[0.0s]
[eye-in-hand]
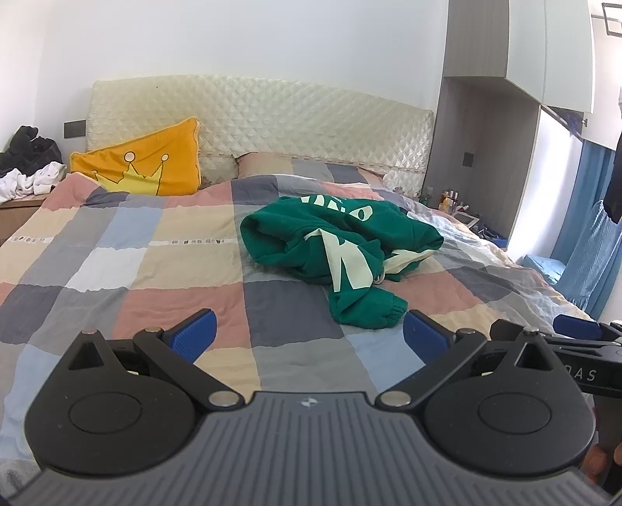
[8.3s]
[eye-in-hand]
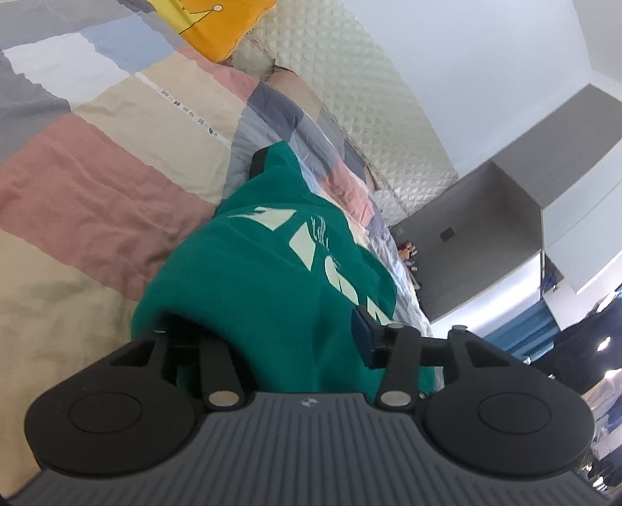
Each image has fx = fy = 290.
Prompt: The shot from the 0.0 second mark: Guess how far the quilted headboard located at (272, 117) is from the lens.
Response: 127.8 centimetres.

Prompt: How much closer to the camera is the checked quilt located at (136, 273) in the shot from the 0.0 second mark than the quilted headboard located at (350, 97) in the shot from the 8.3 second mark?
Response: 53.4 centimetres.

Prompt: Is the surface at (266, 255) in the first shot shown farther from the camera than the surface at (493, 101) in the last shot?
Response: No.

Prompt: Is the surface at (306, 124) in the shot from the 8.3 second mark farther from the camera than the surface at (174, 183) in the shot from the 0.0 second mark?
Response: No.

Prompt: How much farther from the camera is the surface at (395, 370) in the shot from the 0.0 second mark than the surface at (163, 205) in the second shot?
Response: 11.8 centimetres.

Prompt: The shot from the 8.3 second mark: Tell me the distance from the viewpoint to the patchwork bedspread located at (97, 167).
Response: 24.2 centimetres.

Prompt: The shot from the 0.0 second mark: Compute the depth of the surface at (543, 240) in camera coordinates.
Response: 153.3 centimetres.

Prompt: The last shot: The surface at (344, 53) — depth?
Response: 99.4 centimetres.

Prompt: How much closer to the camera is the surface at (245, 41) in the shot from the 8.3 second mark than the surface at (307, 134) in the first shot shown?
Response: 44.7 centimetres.

